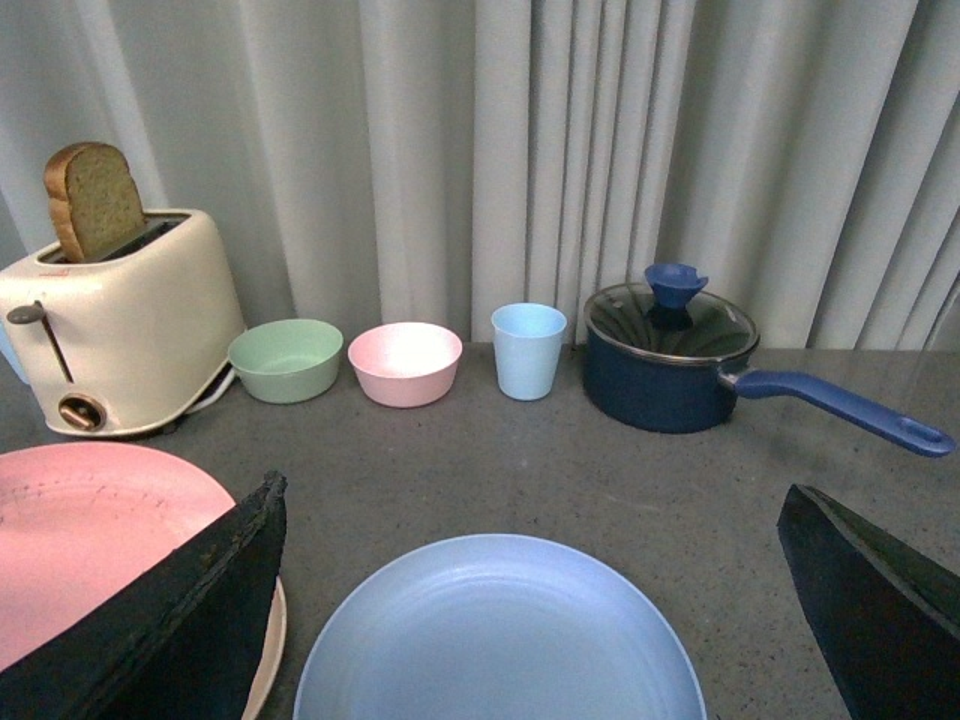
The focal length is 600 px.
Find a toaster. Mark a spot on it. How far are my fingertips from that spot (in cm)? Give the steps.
Where the fingertips would meet: pixel (527, 501), depth ~ 10.0 cm
Toaster: pixel (122, 336), depth ~ 49.7 cm
Ahead = object depth - fingertip depth = 49.7 - 10.0 = 39.7 cm
Right of the fingertips ~ -30.9 cm
Down from the fingertips ~ -4.8 cm
Distance = sqrt(ahead**2 + right**2 + down**2) = sqrt(39.7**2 + (-30.9)**2 + (-4.8)**2) = 50.5 cm
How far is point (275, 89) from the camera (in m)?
0.567
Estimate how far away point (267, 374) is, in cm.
58.0
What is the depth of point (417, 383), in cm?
58.3
